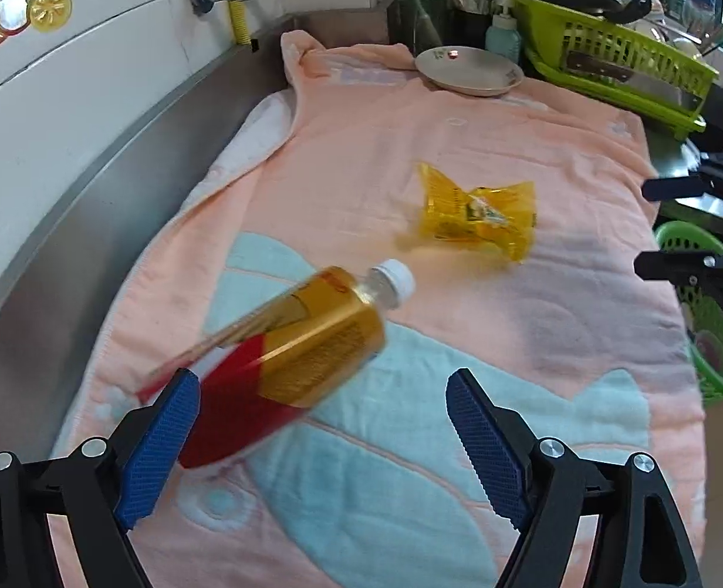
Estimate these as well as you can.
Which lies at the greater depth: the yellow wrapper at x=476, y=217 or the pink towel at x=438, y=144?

the pink towel

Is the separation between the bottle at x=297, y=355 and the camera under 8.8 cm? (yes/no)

No

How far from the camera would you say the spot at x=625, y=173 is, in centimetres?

35.7 cm or so.

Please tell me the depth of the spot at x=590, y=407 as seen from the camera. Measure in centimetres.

Its depth is about 21.1 cm.

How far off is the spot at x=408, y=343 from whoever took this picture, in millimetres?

It's 250 mm away.

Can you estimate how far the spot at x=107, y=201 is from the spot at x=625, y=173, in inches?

~22.2 in

